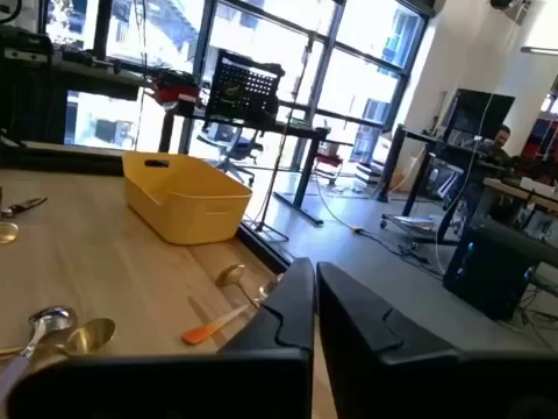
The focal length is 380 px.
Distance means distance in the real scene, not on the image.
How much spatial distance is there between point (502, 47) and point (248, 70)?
4766 millimetres

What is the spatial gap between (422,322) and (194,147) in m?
2.667

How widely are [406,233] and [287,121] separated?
174.3cm

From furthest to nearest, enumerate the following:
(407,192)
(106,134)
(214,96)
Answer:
(407,192) → (106,134) → (214,96)

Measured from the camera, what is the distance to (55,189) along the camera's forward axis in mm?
596

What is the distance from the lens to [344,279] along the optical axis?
8.8 cm

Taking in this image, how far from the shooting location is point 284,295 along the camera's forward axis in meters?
0.079

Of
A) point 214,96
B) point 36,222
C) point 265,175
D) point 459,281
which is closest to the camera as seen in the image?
point 36,222

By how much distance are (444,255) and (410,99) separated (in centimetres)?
262.0

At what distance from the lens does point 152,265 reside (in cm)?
46.4

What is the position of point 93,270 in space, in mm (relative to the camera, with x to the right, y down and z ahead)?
(-206, 68, 422)

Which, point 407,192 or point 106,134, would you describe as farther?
point 407,192

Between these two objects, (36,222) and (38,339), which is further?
(36,222)

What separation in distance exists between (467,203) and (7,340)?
3.402 m

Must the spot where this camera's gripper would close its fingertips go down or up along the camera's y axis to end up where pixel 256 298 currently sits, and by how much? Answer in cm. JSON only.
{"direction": "down", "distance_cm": 8.8}

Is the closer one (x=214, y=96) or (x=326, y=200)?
(x=214, y=96)

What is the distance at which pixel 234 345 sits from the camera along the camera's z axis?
6.0 centimetres

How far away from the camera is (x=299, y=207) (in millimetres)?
3646

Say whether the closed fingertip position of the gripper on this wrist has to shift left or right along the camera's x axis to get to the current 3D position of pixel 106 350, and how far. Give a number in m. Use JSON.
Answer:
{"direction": "left", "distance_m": 0.159}

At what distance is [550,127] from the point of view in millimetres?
5061

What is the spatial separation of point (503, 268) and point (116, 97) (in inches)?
99.67

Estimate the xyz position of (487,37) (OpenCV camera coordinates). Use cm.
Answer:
(295.5, -242.9, 522.3)

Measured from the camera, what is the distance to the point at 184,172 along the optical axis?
684mm

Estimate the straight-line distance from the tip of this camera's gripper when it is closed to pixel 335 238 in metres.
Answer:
3.151

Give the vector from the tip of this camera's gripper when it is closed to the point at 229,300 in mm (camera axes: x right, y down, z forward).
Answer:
(-70, 87, 328)

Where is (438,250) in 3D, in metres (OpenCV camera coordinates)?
(1.458, 0.376, 3.394)

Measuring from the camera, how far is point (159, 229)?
515mm
